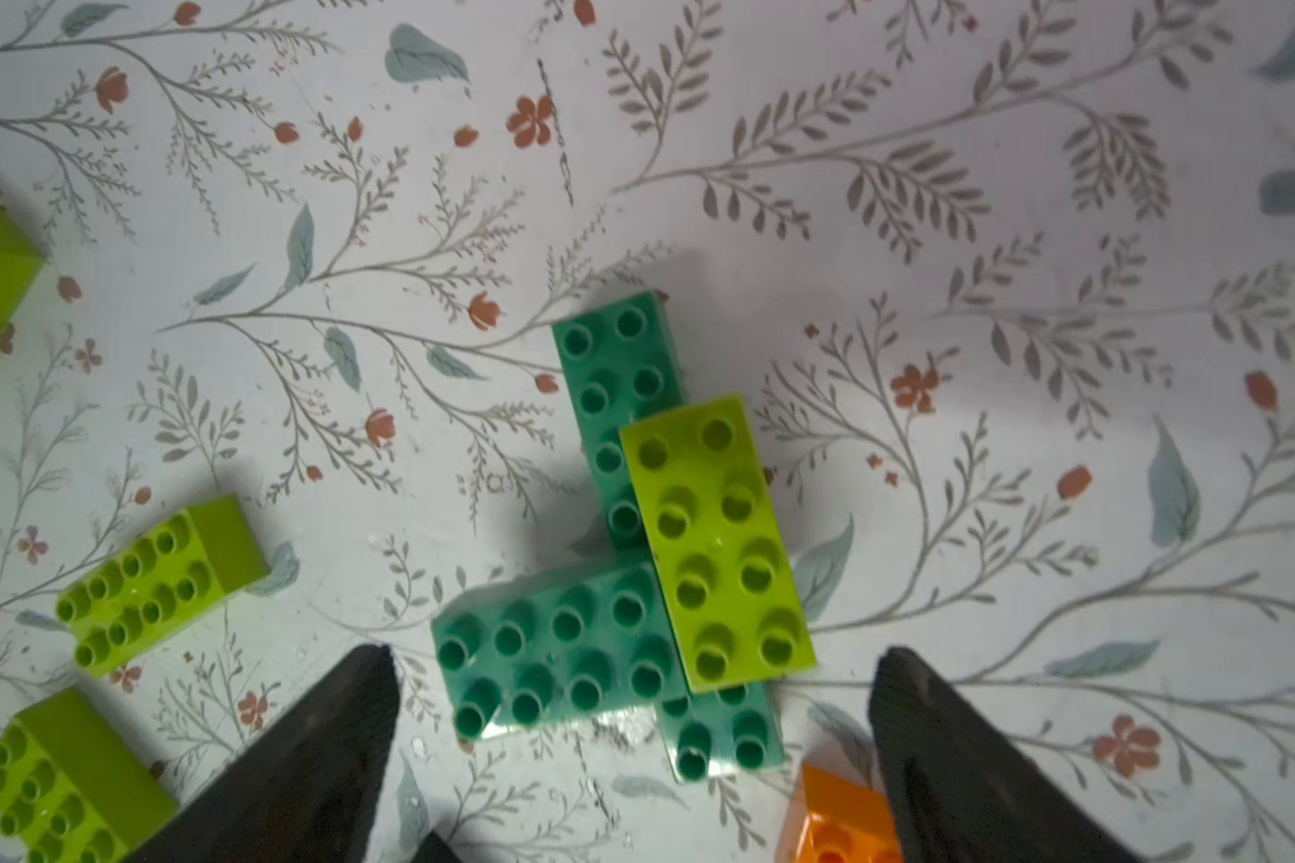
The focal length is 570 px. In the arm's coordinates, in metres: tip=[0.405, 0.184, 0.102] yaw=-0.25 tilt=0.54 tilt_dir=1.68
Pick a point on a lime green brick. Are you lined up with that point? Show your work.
Lime green brick: at (688, 448)
Going straight down, the gripper lands at: (676, 589)
Gap right in the image ≈ 0.003 m
Gap up in the image ≈ 0.032 m
Image right, in the arm's axes = (cos(yaw), sin(yaw)) = (cos(-0.25), sin(-0.25)) = (0.969, -0.247)
Image up, in the arm's axes = (-sin(yaw), cos(yaw)) = (0.247, 0.969)
Move = gap right · image right + gap up · image up = 0.003 · (0.969, -0.247) + 0.032 · (0.247, 0.969) = (0.011, 0.030) m
New position = tip + move = (0.405, 0.184) + (0.011, 0.030) = (0.416, 0.214) m
Distance to move = √(0.011² + 0.030²) = 0.032 m
Lined up (within 0.02 m)? 0.032 ≥ 0.02, so no
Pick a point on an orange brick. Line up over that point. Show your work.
Orange brick: at (837, 842)
Going straight down, the gripper lands at: (676, 589)
Gap right in the image ≈ 0.040 m
Gap up in the image ≈ -0.067 m
Image right, in the arm's axes = (cos(yaw), sin(yaw)) = (cos(-0.25), sin(-0.25)) = (0.969, -0.247)
Image up, in the arm's axes = (-sin(yaw), cos(yaw)) = (0.247, 0.969)
Move = gap right · image right + gap up · image up = 0.040 · (0.969, -0.247) + (-0.067) · (0.247, 0.969) = (0.022, -0.075) m
New position = tip + move = (0.405, 0.184) + (0.022, -0.075) = (0.427, 0.109) m
Distance to move = √(0.022² + (-0.075)²) = 0.078 m
Lined up before moving (within 0.02 m)? 0.078 ≥ 0.02, so no
